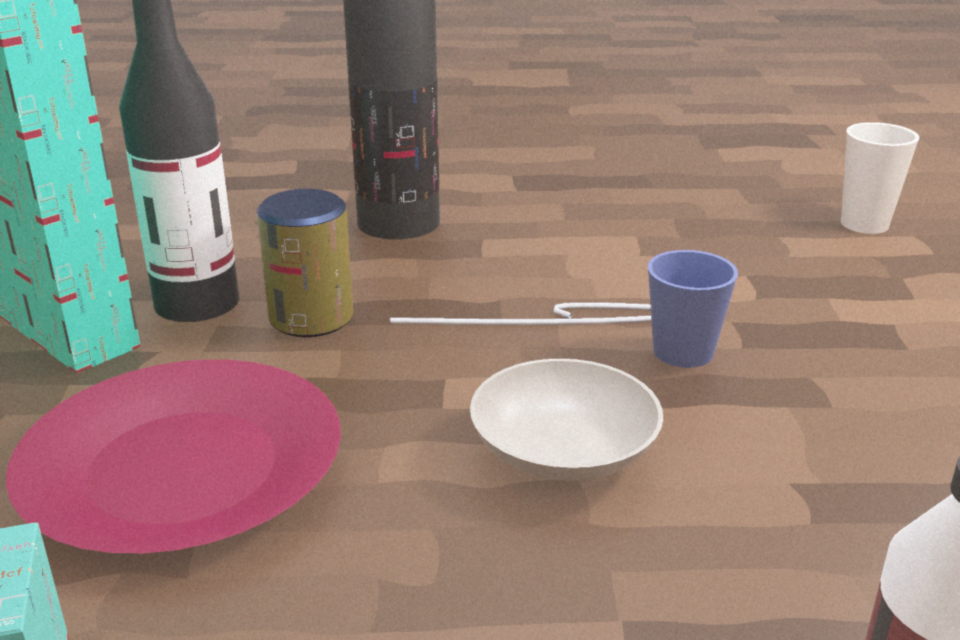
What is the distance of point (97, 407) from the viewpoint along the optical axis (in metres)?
0.767

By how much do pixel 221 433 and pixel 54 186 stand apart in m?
0.222

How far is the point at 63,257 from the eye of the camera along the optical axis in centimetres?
79.2

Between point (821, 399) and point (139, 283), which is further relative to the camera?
point (139, 283)

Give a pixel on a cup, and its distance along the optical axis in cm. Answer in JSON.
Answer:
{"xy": [686, 308], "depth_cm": 80.9}

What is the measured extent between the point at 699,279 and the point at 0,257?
58.2 cm

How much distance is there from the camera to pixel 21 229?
0.805 m

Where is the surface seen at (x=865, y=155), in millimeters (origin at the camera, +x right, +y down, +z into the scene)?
(385, -164, 1033)

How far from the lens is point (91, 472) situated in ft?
2.351

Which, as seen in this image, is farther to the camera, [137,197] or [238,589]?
[137,197]

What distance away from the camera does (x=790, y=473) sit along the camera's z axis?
0.723 meters

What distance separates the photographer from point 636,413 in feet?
2.480

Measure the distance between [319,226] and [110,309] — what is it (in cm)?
18.2

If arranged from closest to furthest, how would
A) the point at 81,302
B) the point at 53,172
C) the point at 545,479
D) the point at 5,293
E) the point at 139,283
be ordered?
1. the point at 545,479
2. the point at 53,172
3. the point at 81,302
4. the point at 5,293
5. the point at 139,283

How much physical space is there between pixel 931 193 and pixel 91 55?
1.282 m

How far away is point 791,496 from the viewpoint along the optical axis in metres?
0.701

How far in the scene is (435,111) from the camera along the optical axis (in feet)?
3.370

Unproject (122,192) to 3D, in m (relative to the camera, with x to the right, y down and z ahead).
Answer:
(-0.404, -0.144, 1.171)
